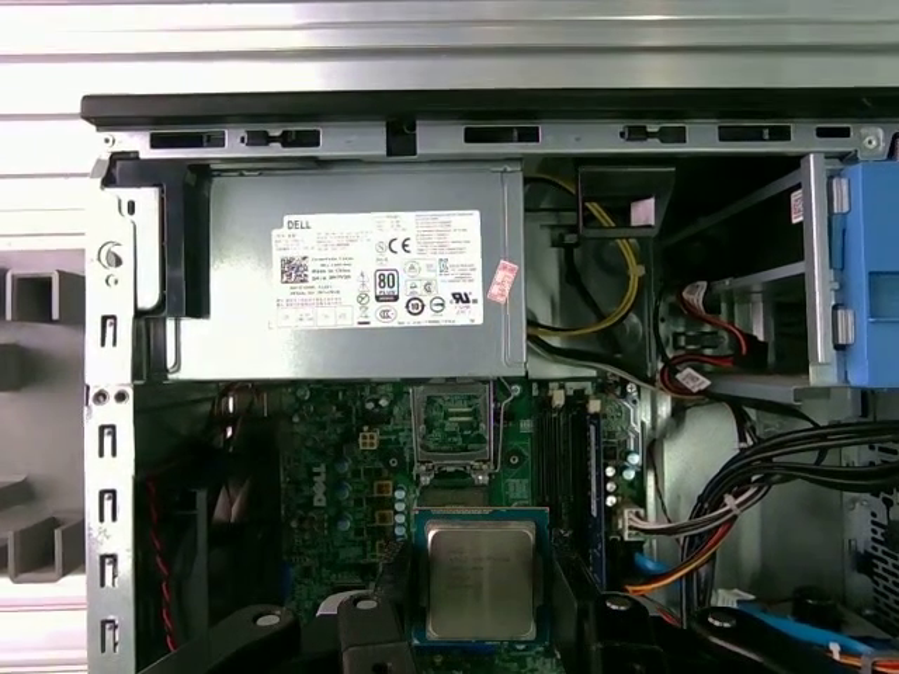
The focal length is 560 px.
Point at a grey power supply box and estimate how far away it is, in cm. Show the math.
Location: (357, 270)
Edges: (211, 272), (522, 269)
Apparent size = sqrt((522 - 211)^2 + (272 - 269)^2) = 311 px
True size: about 11.5 cm
Depth = focal length * true size / apparent size = 560 * 11.5 / 311 = 20.7 cm
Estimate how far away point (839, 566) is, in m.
0.362
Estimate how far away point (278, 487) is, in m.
0.289
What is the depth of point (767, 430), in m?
0.306
